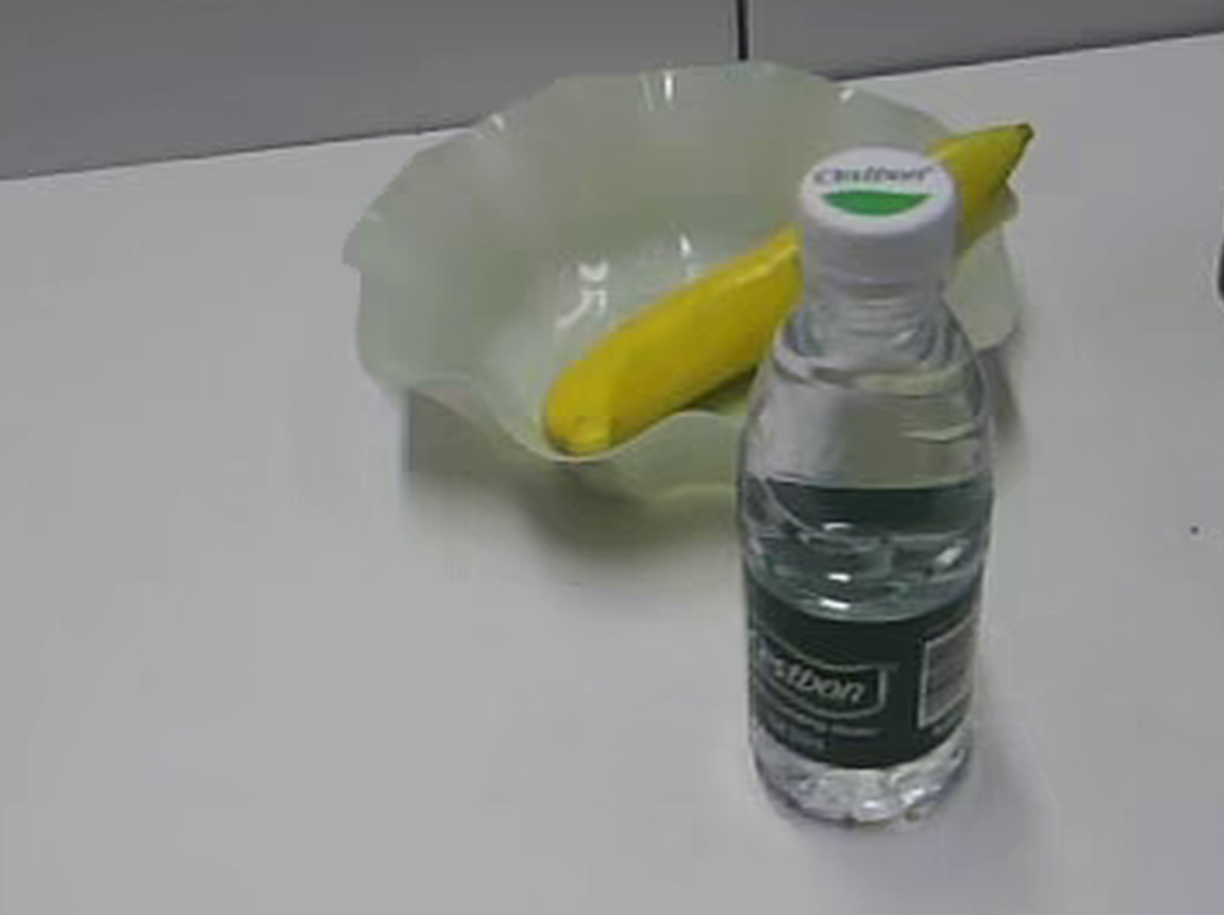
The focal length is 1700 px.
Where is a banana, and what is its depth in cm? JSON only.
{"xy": [712, 330], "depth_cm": 53.9}
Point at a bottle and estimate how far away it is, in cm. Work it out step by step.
Pixel: (868, 452)
Edge pixels: (740, 486), (989, 486)
Apparent size = 989 - 740 = 249 px
True size ≈ 5.5 cm
Depth = focal length · true size / apparent size = 1700 · 5.5 / 249 = 37.6 cm
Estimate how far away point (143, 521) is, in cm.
54.0
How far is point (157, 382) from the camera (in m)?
0.59
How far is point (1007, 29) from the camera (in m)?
0.72
